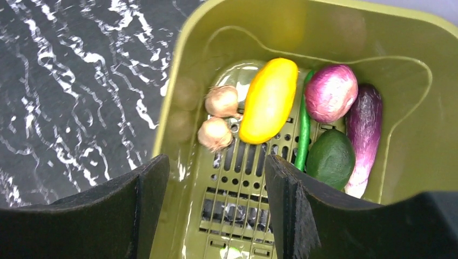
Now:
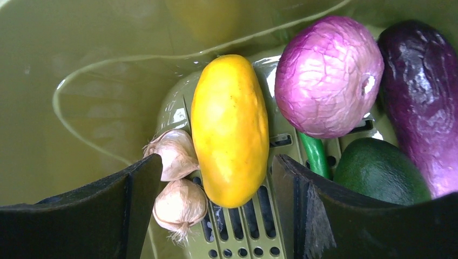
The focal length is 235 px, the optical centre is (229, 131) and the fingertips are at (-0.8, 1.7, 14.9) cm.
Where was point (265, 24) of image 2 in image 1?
[313, 54]
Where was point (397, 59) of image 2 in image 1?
[362, 97]
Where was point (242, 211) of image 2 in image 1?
[247, 152]
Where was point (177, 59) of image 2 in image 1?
[261, 47]
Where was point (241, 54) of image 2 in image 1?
[295, 63]
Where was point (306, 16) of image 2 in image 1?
[333, 60]
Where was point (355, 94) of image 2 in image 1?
[342, 107]
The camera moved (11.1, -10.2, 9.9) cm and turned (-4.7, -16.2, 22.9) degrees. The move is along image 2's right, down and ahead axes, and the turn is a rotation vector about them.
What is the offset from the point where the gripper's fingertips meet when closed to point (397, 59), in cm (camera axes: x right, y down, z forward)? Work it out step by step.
Same point in image 1: (362, 97)
Lens distortion: small
With the camera's turn undone = (362, 97) rotated by (4.7, 16.2, -22.9) degrees = (436, -11)
Disparity in y = -11 - 59 = -70 px
Pixels from centre = -11 - 131 = -142 px
Depth = (focal length * move down - pixels from centre * move ahead) / disparity = (235 * (-10.2) - (-142) * 9.9) / (-70) = (-2397 - (-1405.8)) / (-70) = -991.2 / (-70) = 14.2 cm
Right of the camera ≈ 10.4 cm
Down from the camera ≈ -4.4 cm
Offset = (right, down, depth) - fingertips = (10.4, -4.4, 14.2) - (-0.8, 1.7, 14.9) = (11.2, -6.1, -0.7) cm
Would closing now pinch that exact spot? no
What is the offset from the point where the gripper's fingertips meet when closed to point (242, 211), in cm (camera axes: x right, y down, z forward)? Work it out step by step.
Same point in image 1: (247, 152)
Lens distortion: small
With the camera's turn undone = (247, 152) rotated by (4.7, 16.2, -22.9) degrees = (319, 111)
Disparity in y = 111 - 211 = -100 px
Pixels from centre = 111 - 131 = -20 px
Depth = (focal length * move down - pixels from centre * move ahead) / disparity = (235 * (-10.2) - (-20) * 9.9) / (-100) = (-2397 - (-198)) / (-100) = -2199 / (-100) = 22.0 cm
Right of the camera = (x - centre x) * depth / focal length = (242 - 229) * 22.0 / 235 = 1.2 cm
Down from the camera = (y - centre y) * depth / focal length = (211 - 131) * 22.0 / 235 = 7.5 cm
Offset = (right, down, depth) - fingertips = (1.2, 7.5, 22.0) - (-0.8, 1.7, 14.9) = (2.0, 5.8, 7.1) cm
Would closing now pinch that exact spot? no
